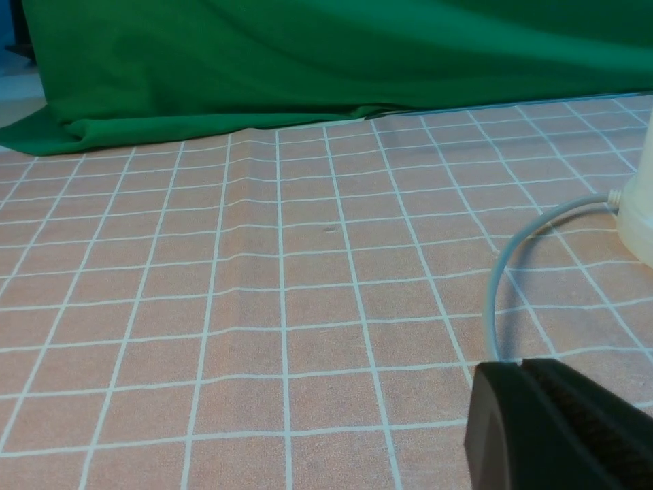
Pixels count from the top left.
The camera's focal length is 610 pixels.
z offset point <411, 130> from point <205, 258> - 16.3 cm
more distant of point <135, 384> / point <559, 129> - point <559, 129>
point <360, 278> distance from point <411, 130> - 23.3 cm
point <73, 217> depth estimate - 46.3 cm
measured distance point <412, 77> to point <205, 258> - 30.0 cm
